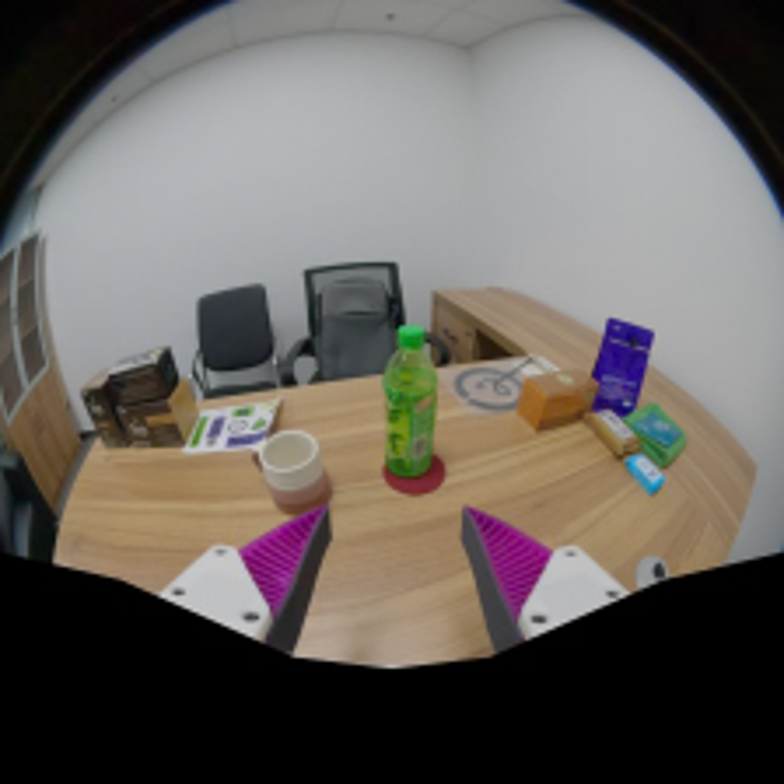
From this photo, how wide is the green plastic bottle at (411, 376)? Give it in centimeters. Leave out the unit.

5.7

Estimate depth: the cream mug at (299, 474). Give it in centimeters. Leave out the unit.

32.4

